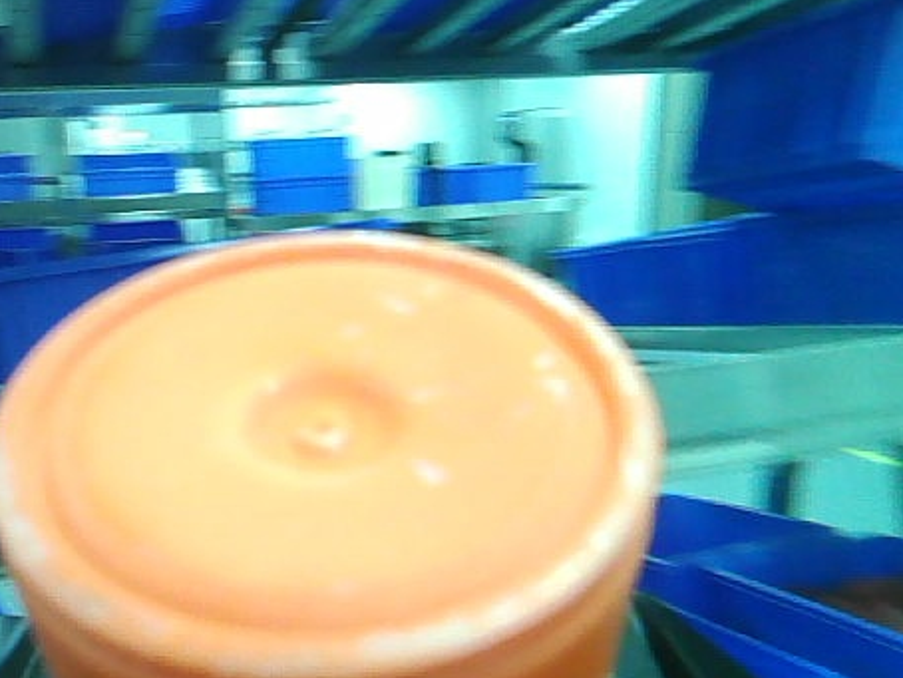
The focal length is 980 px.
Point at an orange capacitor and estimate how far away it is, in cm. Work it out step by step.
Pixel: (321, 547)
Edge pixels: (8, 568), (639, 568)
Size in the image = 639 - 8 = 631 px
Real size ≈ 4.7 cm
Depth = focal length · real size / size in the image = 980 · 4.7 / 631 = 7.3 cm
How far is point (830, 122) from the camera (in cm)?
105.1
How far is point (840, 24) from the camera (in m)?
1.063
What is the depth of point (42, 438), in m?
0.078
